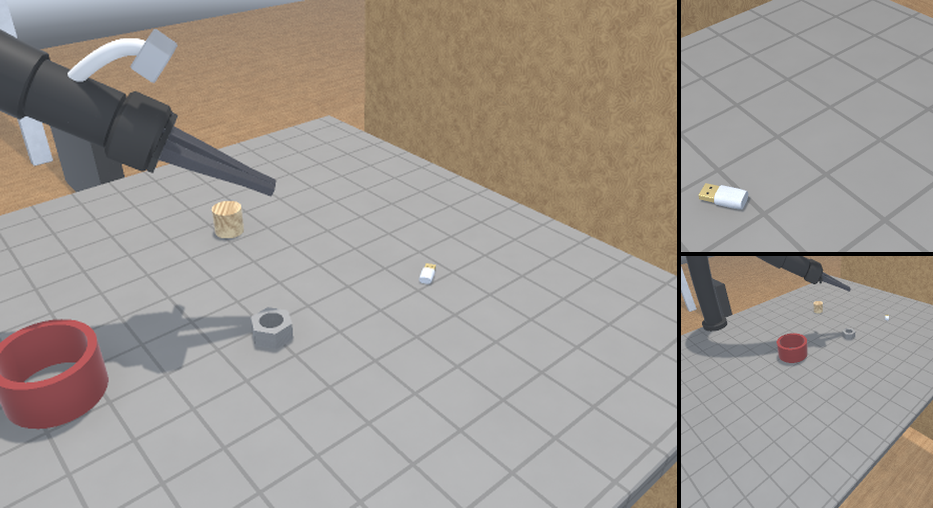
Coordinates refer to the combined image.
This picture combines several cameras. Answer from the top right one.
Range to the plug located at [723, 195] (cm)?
roughly 35cm

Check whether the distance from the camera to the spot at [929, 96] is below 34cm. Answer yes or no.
no

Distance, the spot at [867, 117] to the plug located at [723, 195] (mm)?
roughly 139mm

